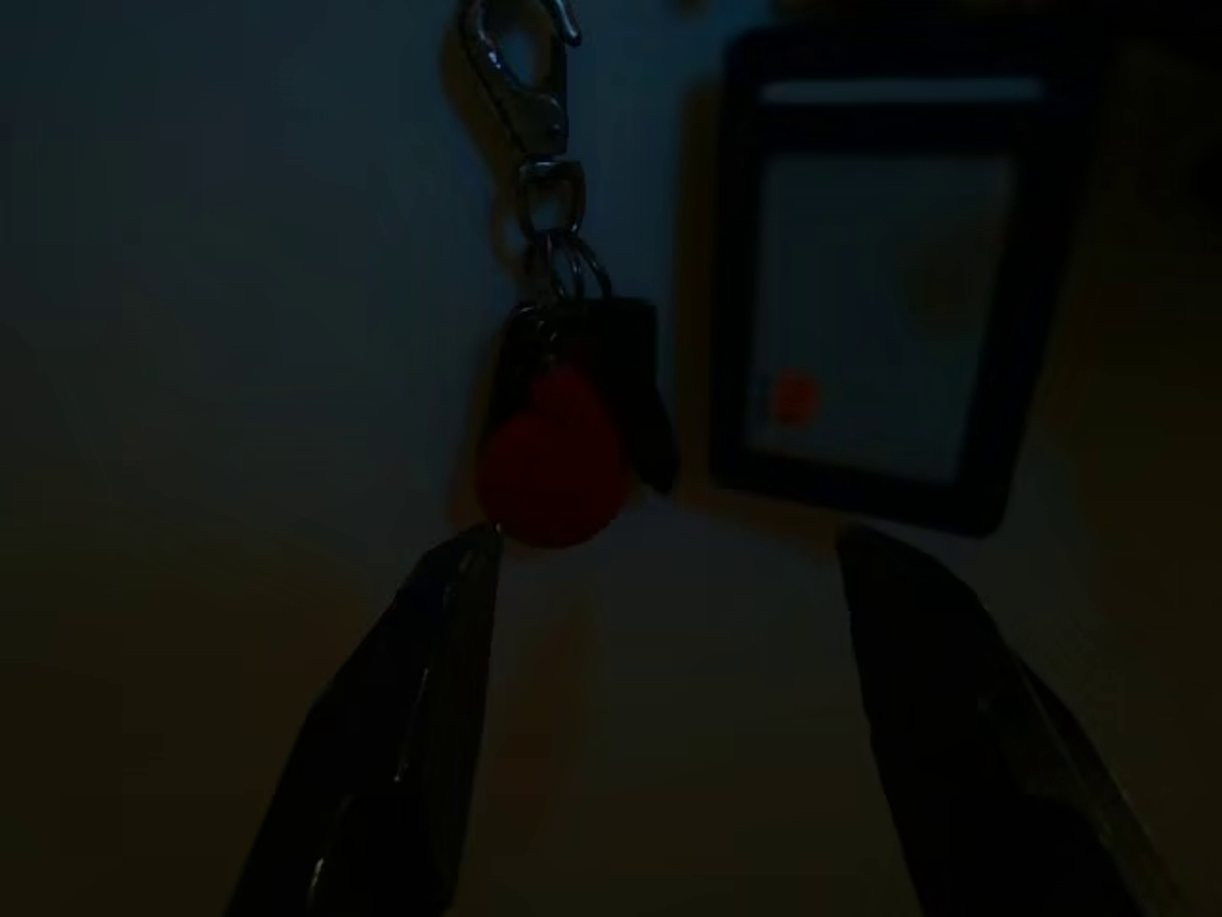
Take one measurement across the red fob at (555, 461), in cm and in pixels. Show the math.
True size: about 2.9 cm
Endpoints: (507, 421), (617, 512)
Size in the image = sqrt((617 - 507)^2 + (512 - 421)^2) = 143 px
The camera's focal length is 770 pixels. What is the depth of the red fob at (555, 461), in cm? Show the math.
Depth = focal length * true size / size in the image = 770 * 2.9 / 143 = 15.6 cm
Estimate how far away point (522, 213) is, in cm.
15.6
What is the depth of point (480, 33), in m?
0.141
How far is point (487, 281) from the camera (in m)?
0.165
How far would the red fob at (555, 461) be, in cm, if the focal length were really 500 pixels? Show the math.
Depth = focal length * true size / size in the image = 500 * 2.9 / 143 = 10.1 cm
